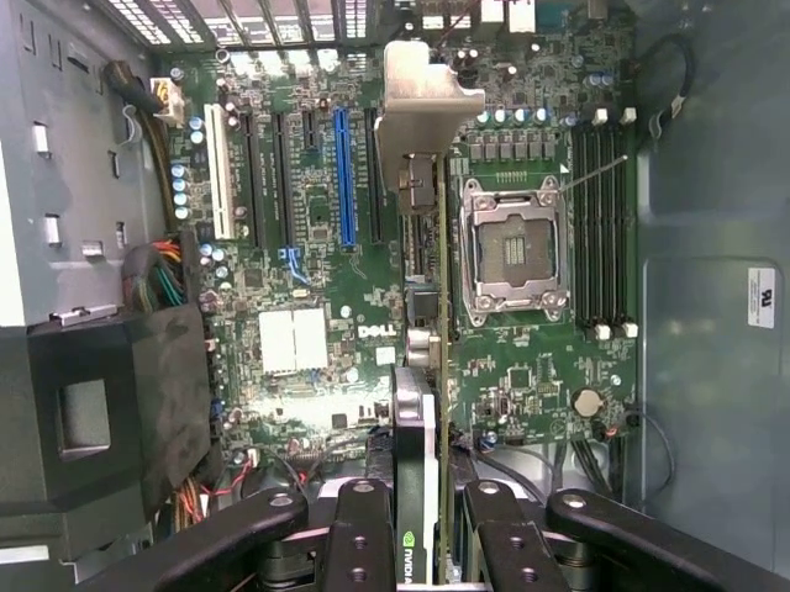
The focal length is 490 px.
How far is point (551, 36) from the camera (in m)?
0.331
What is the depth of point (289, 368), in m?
0.336
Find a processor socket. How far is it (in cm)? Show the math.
Pixel: (514, 231)
Edges: (511, 191), (515, 309)
Apparent size = sqrt((515 - 511)^2 + (309 - 191)^2) = 118 px
True size ≈ 8.3 cm
Depth = focal length * true size / apparent size = 490 * 8.3 / 118 = 34.5 cm
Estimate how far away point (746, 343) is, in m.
0.254
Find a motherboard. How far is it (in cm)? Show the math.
Pixel: (319, 295)
Edges: (201, 248), (633, 222)
Apparent size = sqrt((633 - 201)^2 + (248 - 222)^2) = 433 px
True size ≈ 30.2 cm
Depth = focal length * true size / apparent size = 490 * 30.2 / 433 = 34.2 cm
